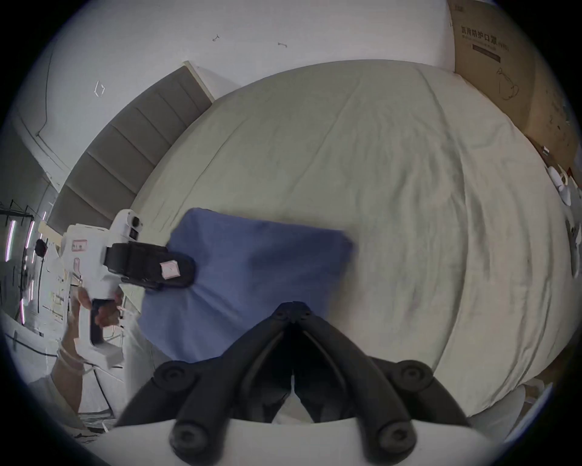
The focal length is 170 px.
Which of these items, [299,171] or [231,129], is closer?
[299,171]

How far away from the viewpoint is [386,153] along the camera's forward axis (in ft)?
0.676

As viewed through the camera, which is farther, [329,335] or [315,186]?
[315,186]

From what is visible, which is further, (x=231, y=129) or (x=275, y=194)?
(x=231, y=129)

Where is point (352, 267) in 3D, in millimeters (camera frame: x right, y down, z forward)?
(61, 33, 161)

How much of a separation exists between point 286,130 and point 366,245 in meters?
0.275

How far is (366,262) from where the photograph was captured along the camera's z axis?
0.517ft

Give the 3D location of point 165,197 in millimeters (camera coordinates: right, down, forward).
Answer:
(-343, -98, 383)

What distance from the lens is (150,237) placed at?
0.328m

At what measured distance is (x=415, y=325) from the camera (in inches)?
4.52

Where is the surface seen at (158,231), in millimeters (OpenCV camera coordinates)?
(-303, -5, 320)

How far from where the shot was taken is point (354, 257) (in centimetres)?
16.5

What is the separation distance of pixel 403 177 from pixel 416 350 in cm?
19.7

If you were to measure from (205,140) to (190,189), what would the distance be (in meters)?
0.232

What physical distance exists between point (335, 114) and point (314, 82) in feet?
0.935

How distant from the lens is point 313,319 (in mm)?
81

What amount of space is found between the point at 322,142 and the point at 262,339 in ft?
0.927

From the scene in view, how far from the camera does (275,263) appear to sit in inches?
5.87

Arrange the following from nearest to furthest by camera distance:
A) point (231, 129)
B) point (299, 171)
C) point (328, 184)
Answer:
point (328, 184)
point (299, 171)
point (231, 129)

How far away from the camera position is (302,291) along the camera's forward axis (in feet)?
0.450

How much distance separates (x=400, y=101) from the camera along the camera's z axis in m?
0.256

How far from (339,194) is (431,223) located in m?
0.115

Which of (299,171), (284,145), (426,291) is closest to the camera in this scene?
(426,291)
